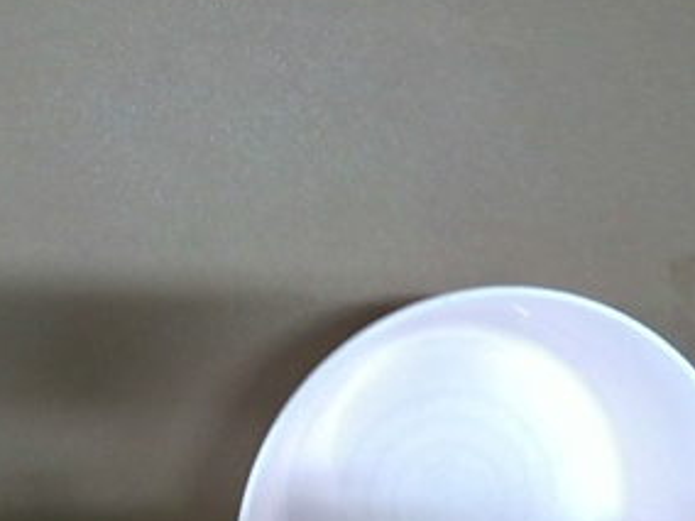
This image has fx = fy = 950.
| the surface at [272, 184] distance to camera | 9.4 inches. |
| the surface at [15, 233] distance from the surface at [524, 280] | 5.2 inches. |
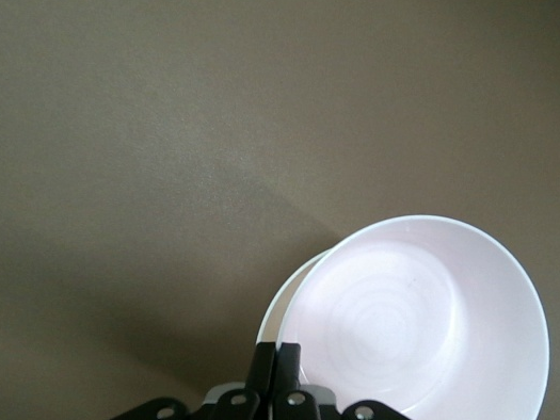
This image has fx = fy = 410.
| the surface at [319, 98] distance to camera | 9.8 inches. |
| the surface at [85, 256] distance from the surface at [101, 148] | 2.3 inches. |
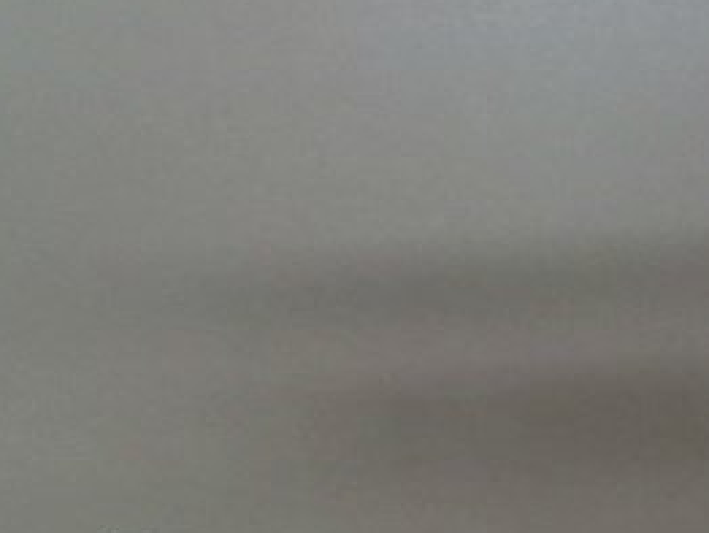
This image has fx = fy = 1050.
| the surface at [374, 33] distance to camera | 21.7 inches. |
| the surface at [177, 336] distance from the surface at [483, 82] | 8.7 inches. |
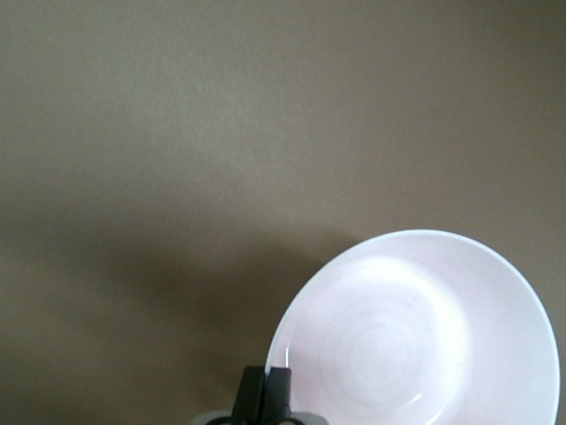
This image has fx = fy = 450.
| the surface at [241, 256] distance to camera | 10.5 inches. |
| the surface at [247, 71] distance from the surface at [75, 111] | 3.8 inches. |
